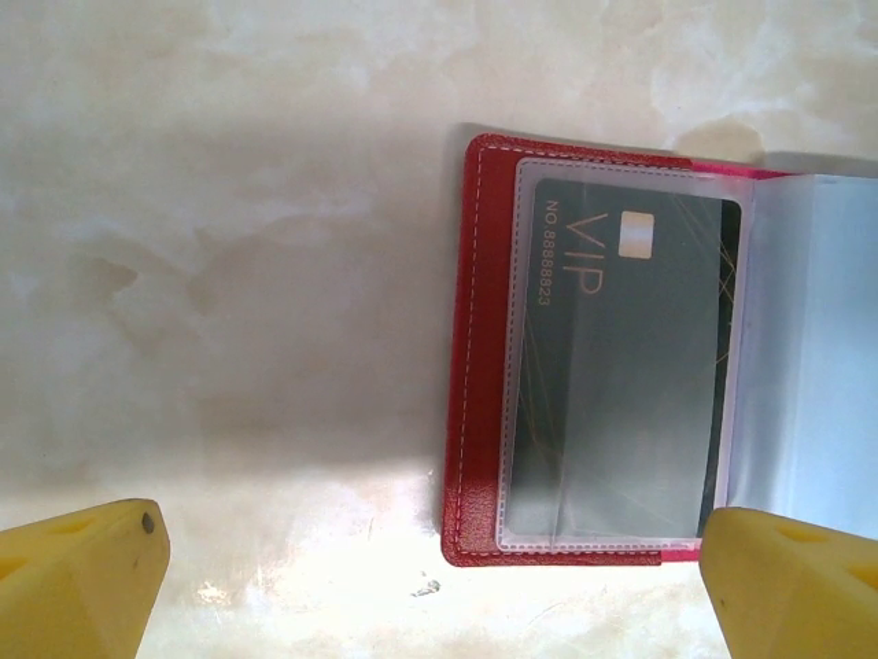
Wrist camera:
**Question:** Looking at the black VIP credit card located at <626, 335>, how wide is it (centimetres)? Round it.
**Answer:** 5 cm

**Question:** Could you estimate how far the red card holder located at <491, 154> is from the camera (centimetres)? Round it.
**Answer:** 13 cm

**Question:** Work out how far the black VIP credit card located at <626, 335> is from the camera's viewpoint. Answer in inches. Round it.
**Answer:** 5 in

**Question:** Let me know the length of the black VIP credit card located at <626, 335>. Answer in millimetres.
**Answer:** 86 mm

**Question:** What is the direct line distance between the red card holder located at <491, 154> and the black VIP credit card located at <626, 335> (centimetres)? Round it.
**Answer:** 5 cm

